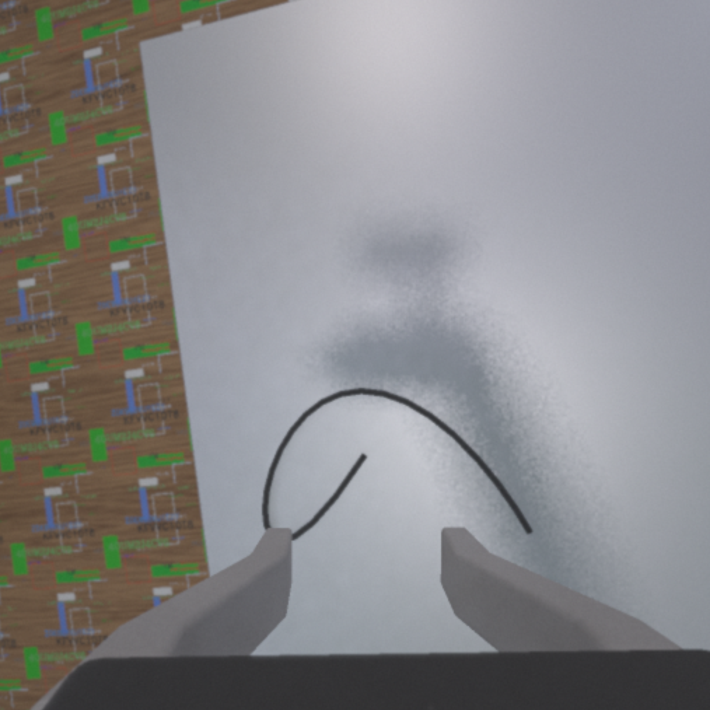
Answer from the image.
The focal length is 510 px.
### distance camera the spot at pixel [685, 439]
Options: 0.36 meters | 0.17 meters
0.36 meters

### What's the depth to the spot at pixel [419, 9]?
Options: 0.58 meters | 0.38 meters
0.38 meters

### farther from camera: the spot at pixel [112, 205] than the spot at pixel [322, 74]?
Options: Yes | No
Yes

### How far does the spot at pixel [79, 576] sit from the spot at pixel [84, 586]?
0.03 meters

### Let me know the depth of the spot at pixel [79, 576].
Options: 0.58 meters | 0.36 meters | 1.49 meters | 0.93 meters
1.49 meters

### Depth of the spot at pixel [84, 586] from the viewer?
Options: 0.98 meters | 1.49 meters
1.49 meters

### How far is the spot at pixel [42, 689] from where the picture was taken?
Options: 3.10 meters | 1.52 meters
1.52 meters

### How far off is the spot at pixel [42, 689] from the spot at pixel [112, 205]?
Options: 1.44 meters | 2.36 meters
1.44 meters

